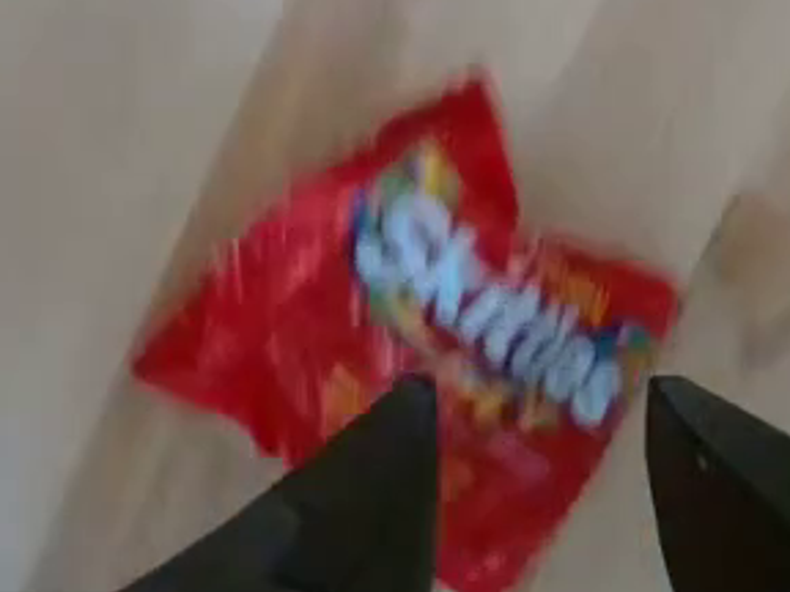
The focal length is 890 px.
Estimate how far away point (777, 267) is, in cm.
18.1
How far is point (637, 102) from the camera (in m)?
0.159
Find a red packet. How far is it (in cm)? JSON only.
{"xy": [388, 280], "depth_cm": 13.7}
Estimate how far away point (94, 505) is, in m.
0.142
